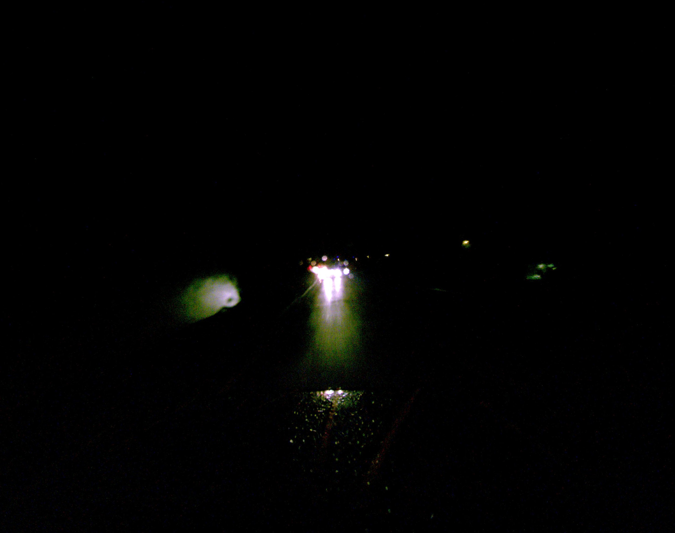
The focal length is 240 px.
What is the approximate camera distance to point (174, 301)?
216 inches

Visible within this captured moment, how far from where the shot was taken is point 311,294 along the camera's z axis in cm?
1427

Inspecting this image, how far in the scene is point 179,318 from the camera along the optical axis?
5.56 m

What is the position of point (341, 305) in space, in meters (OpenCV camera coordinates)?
(0.13, 1.55, 10.02)

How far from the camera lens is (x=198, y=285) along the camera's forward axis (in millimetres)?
6777

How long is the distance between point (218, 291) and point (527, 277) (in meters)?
74.7

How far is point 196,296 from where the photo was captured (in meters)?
6.53

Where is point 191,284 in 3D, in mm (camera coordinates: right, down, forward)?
(-3959, 417, 6354)

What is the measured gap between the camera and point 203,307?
681 centimetres

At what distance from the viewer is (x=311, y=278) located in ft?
97.0

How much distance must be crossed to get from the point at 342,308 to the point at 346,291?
18.4 ft

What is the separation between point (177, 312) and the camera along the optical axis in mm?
5567

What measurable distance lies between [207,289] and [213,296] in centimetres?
51

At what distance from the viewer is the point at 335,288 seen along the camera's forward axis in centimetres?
1801

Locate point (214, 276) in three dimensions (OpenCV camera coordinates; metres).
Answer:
(-4.12, 0.26, 7.86)

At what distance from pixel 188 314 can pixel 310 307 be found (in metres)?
4.70
